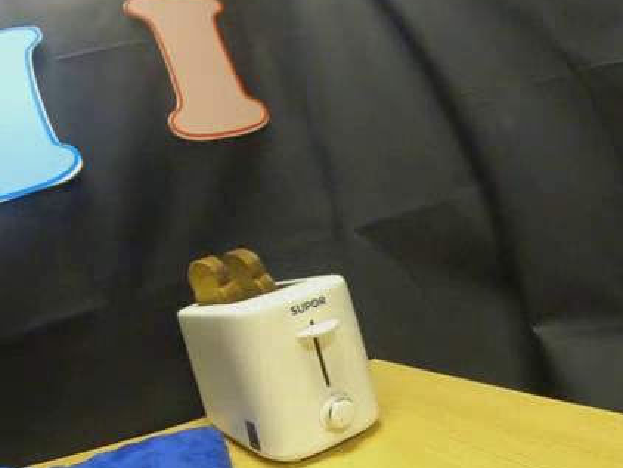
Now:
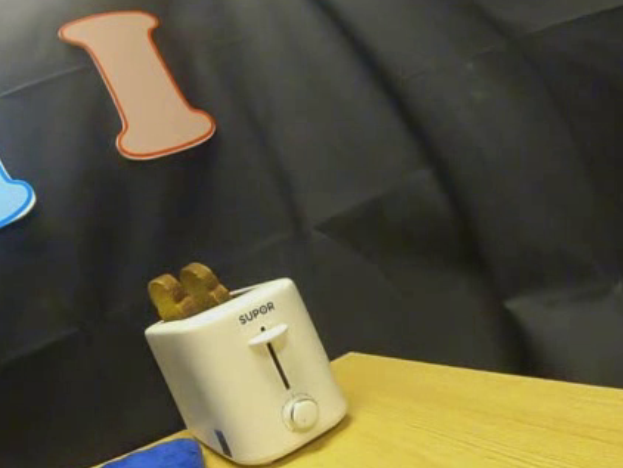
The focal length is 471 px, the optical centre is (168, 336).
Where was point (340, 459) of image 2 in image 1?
[372, 463]
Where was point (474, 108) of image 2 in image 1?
[530, 132]
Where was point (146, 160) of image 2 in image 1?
[197, 140]
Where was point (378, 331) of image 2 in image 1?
[406, 341]
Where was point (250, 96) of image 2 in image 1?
[306, 91]
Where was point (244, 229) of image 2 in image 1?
[284, 223]
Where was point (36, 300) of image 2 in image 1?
[67, 269]
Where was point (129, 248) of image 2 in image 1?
[169, 227]
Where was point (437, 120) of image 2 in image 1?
[492, 139]
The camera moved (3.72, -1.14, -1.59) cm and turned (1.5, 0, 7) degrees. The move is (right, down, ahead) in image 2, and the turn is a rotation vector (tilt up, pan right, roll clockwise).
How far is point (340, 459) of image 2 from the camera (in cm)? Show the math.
In image 1: (372, 463)
Lens distortion: too large to triangulate
Estimated depth: about 35.6 cm
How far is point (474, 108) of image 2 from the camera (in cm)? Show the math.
In image 1: (530, 132)
Lens distortion: too large to triangulate
Estimated depth: about 46.2 cm
